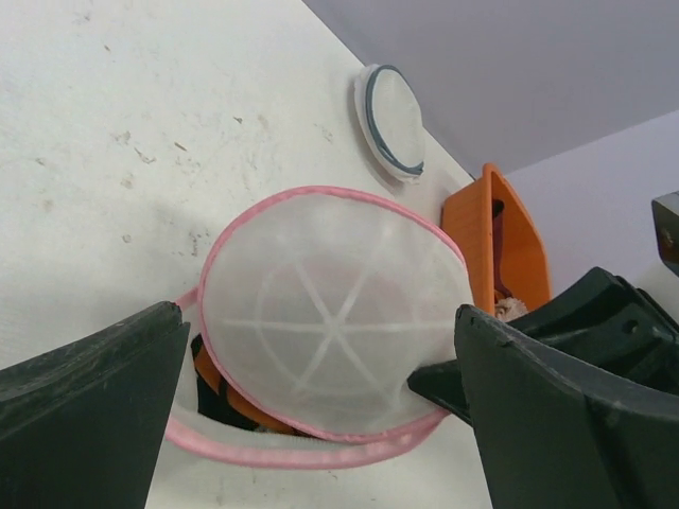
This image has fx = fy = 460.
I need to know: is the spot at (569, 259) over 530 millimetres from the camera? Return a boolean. True
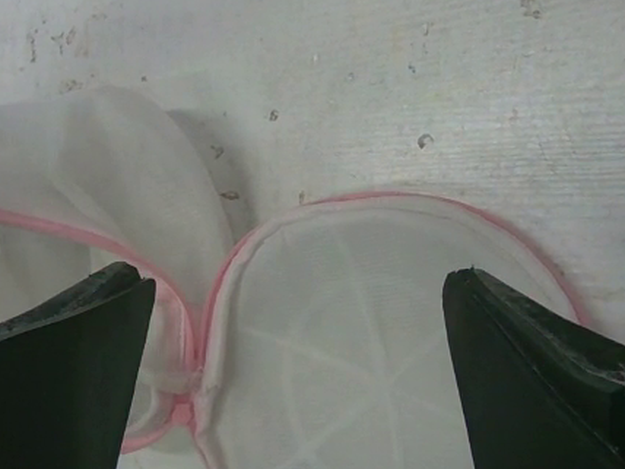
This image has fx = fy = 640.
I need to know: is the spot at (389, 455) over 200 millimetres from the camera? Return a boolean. True
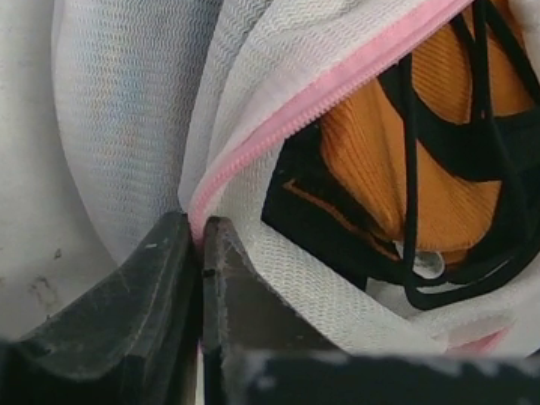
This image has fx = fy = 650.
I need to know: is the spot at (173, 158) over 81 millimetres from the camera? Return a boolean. True
